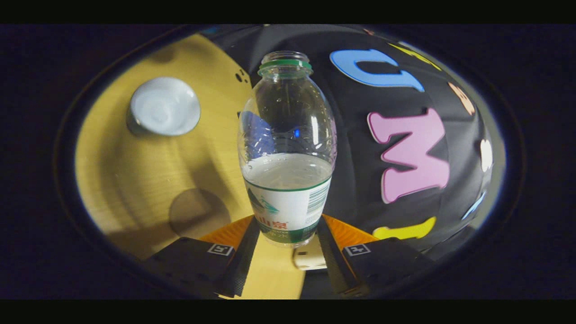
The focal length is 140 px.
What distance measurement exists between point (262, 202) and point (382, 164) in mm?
454

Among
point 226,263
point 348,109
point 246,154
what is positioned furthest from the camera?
point 348,109

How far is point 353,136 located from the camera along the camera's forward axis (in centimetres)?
38.9

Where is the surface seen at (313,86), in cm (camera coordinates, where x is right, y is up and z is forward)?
(1.6, 6.3, 6.9)

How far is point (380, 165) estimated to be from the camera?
15.26 inches

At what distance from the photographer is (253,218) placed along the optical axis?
0.459ft

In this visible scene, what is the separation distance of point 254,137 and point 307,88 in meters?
0.05

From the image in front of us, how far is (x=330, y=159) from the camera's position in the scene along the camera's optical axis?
8.7 centimetres

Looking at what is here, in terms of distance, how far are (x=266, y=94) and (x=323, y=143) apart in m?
0.05

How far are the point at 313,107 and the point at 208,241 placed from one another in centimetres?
13.2

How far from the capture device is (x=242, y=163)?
89 mm

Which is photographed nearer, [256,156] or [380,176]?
[256,156]

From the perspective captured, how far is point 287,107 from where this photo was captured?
0.07m

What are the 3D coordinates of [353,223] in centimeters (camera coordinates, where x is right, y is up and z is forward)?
(25.2, -22.4, 44.9)

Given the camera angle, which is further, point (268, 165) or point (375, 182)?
point (375, 182)

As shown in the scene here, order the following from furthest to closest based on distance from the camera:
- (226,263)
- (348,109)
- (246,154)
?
(348,109) → (246,154) → (226,263)

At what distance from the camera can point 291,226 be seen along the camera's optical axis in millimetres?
104

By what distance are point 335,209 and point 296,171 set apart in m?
0.44

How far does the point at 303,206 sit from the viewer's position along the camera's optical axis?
9.3 cm

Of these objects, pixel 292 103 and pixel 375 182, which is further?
pixel 375 182

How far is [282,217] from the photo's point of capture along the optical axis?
0.318 feet

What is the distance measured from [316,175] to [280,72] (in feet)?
0.26

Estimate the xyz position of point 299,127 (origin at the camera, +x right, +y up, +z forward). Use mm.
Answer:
(6, 29, 73)
